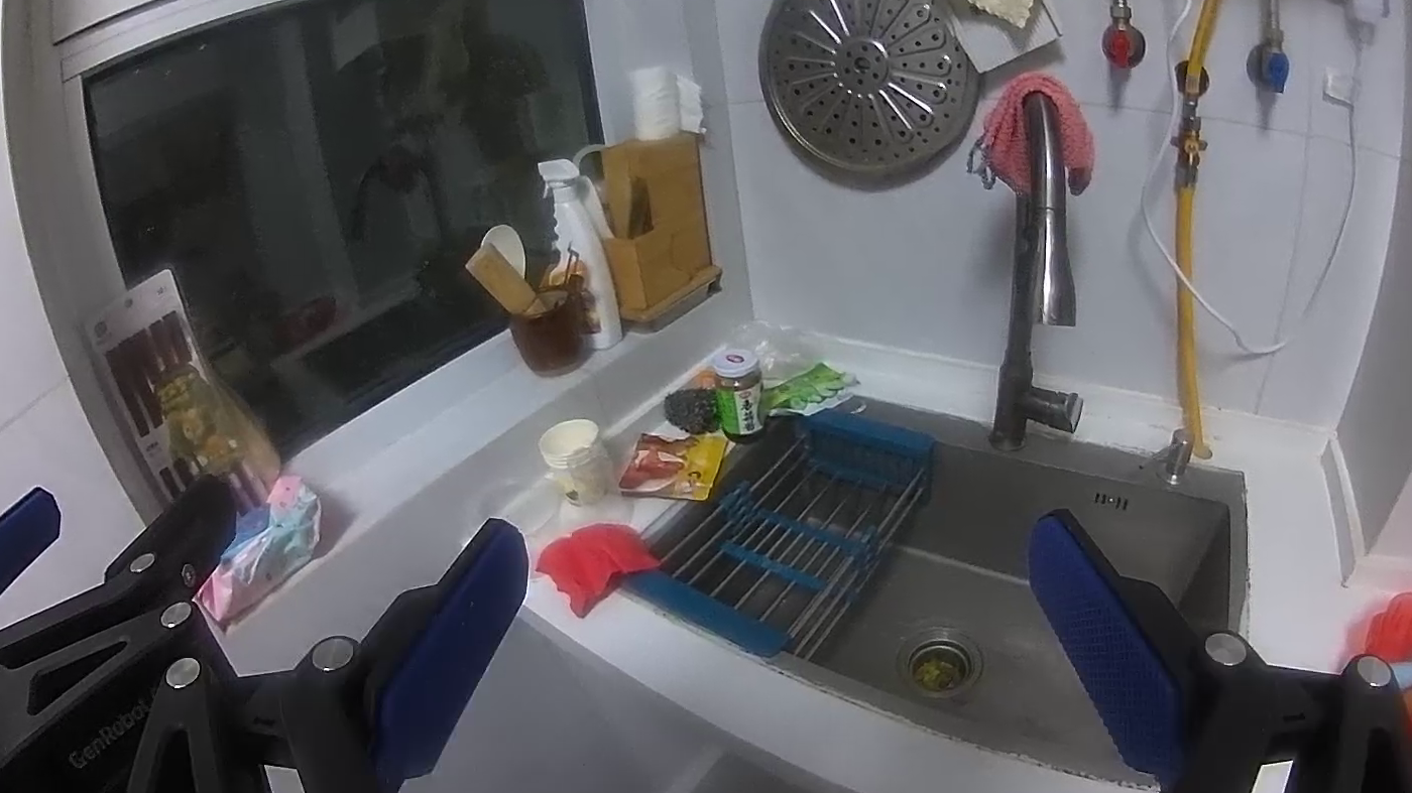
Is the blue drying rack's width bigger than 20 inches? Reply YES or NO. NO
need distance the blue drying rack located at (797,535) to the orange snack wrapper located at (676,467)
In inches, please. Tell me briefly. About 6.9 inches apart.
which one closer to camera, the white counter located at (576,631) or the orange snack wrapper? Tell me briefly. Should be the white counter.
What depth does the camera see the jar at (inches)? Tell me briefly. Somewhere near 30.4 inches.
